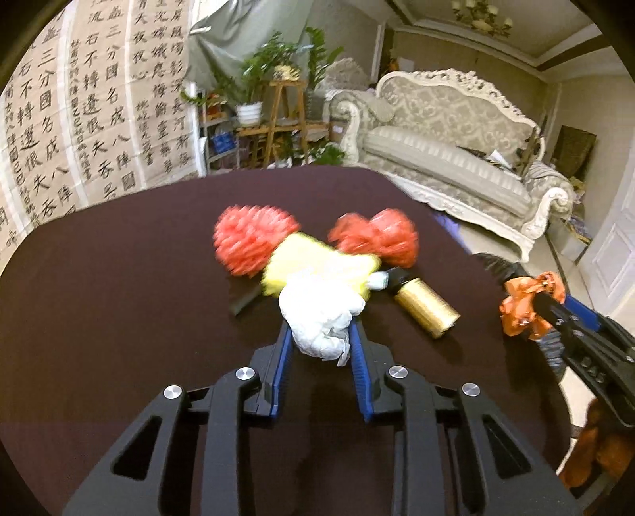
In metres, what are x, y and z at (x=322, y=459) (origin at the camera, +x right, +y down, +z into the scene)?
(0.001, 0.107, 0.106)

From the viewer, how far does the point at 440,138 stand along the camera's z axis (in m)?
1.644

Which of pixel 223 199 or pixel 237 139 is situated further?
pixel 237 139

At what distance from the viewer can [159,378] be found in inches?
4.92

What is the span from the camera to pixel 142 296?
0.556ft

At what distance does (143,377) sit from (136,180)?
1.035 m

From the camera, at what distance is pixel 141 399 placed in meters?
0.110

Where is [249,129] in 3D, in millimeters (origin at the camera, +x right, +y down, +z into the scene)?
(-380, -733, 1109)

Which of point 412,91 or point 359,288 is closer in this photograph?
point 359,288

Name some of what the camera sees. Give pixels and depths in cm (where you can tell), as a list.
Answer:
- red foam net (250, 242)
- white crumpled wad (320, 314): 10.8 cm
- yellow foam net (318, 262)
- gold bottle (427, 308): 17.2 cm
- red crumpled bag (377, 238): 20.1 cm

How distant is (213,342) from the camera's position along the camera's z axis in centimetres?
15.3

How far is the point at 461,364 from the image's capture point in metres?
0.155

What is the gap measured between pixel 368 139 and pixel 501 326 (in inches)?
63.10

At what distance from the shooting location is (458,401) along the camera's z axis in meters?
0.061

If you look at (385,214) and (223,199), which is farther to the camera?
(223,199)

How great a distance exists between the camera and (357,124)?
4.759 feet

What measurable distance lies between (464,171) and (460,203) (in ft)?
0.749

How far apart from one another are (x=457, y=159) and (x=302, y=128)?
3.212 ft
